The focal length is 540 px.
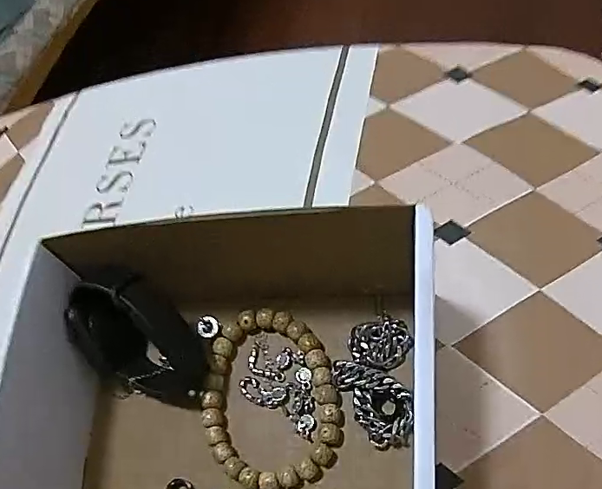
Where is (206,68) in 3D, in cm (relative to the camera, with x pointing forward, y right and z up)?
(38.6, -7.7, 13.2)

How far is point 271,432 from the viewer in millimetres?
229

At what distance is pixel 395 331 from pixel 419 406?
3.34 inches

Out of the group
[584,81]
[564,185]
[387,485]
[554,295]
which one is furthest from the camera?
[584,81]

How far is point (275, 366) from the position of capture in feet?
0.802

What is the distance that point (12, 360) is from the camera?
20.8 cm

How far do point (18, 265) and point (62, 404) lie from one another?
140 mm

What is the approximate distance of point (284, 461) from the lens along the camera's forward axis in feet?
0.721

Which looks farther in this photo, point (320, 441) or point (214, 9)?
point (214, 9)

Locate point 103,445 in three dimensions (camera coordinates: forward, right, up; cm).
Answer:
(24.8, -10.6, -9.4)

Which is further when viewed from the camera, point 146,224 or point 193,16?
point 193,16

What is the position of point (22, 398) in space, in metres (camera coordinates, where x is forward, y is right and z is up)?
(0.210, -0.129, -0.059)

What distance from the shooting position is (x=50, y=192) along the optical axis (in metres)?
0.363

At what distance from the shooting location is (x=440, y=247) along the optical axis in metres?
0.259

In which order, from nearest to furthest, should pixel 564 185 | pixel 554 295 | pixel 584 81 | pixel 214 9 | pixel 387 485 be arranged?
pixel 387 485 < pixel 554 295 < pixel 564 185 < pixel 584 81 < pixel 214 9

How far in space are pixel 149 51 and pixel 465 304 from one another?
4.070 feet

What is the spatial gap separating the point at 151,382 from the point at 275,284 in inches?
3.08

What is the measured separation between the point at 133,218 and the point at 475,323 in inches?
8.34

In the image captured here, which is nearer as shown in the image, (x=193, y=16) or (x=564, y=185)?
(x=564, y=185)

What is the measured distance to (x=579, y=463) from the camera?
0.614 feet

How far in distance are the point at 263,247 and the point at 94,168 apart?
199mm

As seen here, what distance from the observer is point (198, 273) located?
9.63 inches

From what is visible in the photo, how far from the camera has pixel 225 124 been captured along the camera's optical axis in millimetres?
345
